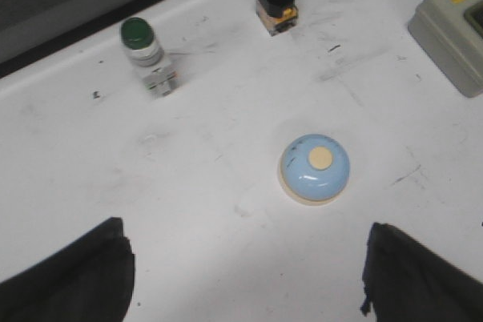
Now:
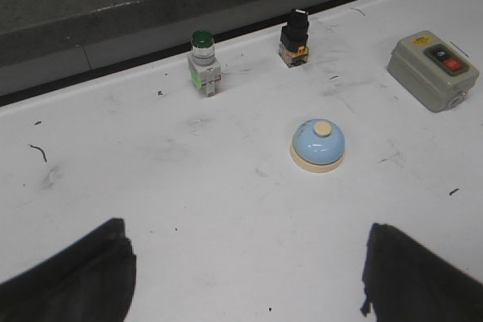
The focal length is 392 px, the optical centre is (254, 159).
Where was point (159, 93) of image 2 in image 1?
[95, 95]
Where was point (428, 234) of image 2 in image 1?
hidden
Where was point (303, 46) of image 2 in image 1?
[290, 9]
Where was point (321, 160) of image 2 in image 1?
[319, 196]
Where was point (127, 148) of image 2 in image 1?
[61, 190]
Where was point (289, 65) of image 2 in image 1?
[272, 32]
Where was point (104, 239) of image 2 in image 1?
on the gripper
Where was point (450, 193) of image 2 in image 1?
out of view
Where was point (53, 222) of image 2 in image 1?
out of view
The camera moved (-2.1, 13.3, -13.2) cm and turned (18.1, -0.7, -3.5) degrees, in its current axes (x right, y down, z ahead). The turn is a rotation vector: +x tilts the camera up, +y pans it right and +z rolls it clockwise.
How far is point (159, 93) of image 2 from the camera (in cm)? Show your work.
Same point in image 1: (95, 95)
Lens distortion: small
Without the rotation = (95, 95) rotated by (-18.1, 0.7, 3.5) degrees = (102, 210)
Shift in y = 210 - 93 = 117 px
Pixels from centre = 210 - 159 = 51 px
Depth = (focal length * move down - pixels from centre * move ahead) / shift = (392 * 13.3 - 51 * (-13.2)) / 117 = (5213.6 - (-673.2)) / 117 = 5886.8 / 117 = 50.3 cm
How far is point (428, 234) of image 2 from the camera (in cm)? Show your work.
Same point in image 1: hidden, so can't triangulate
Depth by eye ≈ 40.8 cm
